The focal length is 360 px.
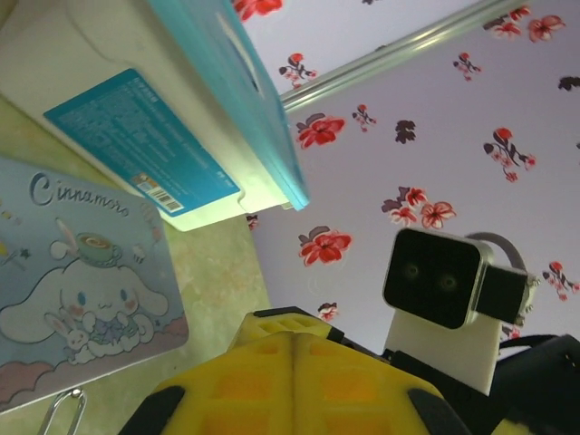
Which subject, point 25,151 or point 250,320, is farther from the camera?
point 25,151

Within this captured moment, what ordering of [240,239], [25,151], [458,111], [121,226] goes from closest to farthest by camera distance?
1. [121,226]
2. [25,151]
3. [240,239]
4. [458,111]

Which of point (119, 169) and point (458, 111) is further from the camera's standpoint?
point (458, 111)

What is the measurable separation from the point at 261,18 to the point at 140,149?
425 mm

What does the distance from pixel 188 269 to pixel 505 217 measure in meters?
0.611

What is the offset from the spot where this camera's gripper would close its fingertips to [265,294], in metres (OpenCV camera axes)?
(-0.051, 0.125, 0.621)

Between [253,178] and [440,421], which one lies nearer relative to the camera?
[440,421]

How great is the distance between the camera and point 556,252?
2.178 feet

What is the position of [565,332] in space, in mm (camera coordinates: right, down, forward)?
(495, 207, 635)

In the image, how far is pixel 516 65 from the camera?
0.751 meters

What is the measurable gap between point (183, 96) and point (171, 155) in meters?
0.076

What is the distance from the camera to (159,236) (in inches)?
12.11

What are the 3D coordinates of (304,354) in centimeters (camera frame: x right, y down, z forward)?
(0.3, 3.0, 7.6)

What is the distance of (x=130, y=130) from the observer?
33.4cm

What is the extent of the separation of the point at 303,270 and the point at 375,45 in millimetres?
530

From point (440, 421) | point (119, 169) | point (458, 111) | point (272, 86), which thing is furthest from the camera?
point (458, 111)

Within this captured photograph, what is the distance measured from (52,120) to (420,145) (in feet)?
2.233

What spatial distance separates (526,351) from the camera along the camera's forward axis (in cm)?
21.0

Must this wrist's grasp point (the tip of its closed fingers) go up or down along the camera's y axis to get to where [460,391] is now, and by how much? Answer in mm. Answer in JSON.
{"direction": "down", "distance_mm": 47}

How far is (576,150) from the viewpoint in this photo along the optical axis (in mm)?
688

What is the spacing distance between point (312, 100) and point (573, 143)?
0.547m

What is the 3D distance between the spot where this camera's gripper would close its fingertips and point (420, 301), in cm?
9.7

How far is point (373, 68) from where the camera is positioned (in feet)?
2.700

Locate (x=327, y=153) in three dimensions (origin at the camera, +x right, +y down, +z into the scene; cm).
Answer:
(8.7, -14.8, 83.1)

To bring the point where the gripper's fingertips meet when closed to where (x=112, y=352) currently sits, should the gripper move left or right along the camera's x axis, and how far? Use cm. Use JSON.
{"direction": "left", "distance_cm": 10.9}

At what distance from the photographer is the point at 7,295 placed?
0.170 meters

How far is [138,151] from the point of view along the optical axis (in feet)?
1.170
